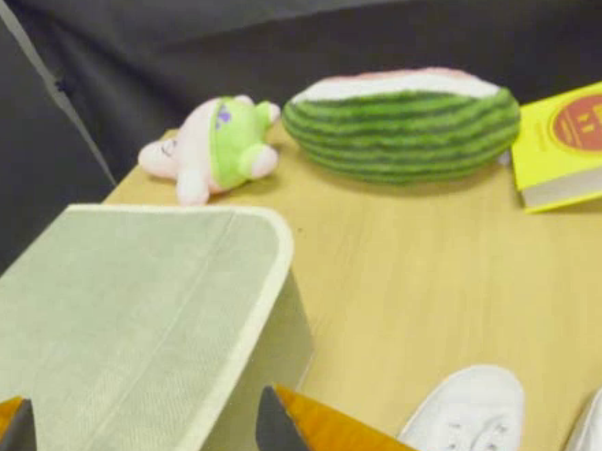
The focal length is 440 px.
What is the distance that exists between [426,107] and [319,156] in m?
0.183

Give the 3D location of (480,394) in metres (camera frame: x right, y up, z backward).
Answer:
(0.165, -0.152, -0.319)

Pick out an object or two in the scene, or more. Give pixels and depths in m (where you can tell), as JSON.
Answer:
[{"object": "watermelon", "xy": [401, 125], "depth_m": 0.483}, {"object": "pale green storage box", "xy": [121, 354]}, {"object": "wooden table", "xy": [476, 299], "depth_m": 0.407}, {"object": "plush toy", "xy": [219, 146], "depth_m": 0.591}]

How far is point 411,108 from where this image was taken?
0.470m

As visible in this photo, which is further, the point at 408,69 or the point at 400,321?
the point at 408,69

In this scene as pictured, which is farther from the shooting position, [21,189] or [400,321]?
[21,189]

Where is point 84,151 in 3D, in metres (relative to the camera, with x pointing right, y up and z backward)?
(-0.520, 0.215, -0.970)

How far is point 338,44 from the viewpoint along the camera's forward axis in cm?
69.1

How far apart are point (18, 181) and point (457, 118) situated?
0.912 metres

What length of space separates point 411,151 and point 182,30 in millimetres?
504

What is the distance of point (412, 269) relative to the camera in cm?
46.0

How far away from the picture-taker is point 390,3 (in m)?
0.612

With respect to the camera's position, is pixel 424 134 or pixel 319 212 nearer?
pixel 424 134

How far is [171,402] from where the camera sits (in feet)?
0.632

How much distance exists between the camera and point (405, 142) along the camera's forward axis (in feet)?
1.618

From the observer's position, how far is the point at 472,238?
1.556 ft

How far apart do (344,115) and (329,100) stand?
1.15 inches

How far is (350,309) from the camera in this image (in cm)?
43.7
